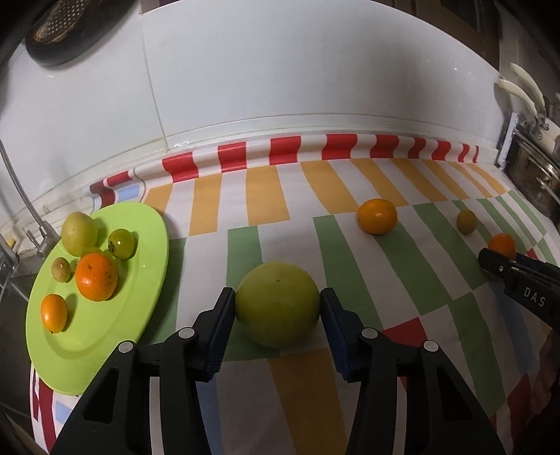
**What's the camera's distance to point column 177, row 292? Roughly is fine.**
148 mm

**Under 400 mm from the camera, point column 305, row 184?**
Yes

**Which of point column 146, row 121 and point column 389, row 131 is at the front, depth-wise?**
Point column 146, row 121

